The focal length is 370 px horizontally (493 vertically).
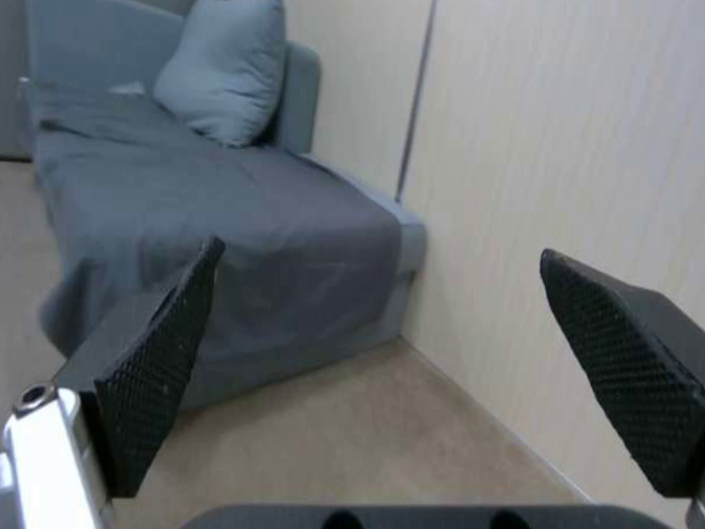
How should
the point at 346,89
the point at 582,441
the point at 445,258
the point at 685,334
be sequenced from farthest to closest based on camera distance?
the point at 346,89 > the point at 445,258 > the point at 582,441 > the point at 685,334

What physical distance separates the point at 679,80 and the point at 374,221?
1.933 ft

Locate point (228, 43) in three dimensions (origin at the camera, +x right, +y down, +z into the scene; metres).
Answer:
(-0.391, -0.524, 1.194)

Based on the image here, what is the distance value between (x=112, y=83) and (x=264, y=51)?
79.0 cm

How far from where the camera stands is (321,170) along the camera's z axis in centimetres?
115.9

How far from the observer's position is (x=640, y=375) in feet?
0.27

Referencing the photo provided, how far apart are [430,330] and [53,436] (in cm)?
102.4

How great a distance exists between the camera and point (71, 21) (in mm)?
1407

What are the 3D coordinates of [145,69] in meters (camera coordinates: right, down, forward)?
(-0.867, -0.613, 1.583)

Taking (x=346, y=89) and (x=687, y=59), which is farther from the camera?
(x=346, y=89)

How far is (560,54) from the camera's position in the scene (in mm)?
773

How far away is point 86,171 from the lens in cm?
66.6

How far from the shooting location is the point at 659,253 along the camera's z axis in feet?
2.21

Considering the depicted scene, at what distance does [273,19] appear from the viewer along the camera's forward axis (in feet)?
3.76

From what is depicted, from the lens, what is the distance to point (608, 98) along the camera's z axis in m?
0.72

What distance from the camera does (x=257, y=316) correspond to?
682mm

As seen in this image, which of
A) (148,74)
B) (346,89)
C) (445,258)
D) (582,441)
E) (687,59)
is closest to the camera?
(687,59)

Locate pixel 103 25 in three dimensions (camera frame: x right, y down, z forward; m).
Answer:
(-0.967, -0.696, 1.464)

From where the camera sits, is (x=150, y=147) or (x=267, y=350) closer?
(x=267, y=350)

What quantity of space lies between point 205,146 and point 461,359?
82.7 centimetres

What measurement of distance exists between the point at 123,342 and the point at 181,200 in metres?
0.64

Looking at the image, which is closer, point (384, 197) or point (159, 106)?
point (384, 197)

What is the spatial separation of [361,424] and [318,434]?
100mm
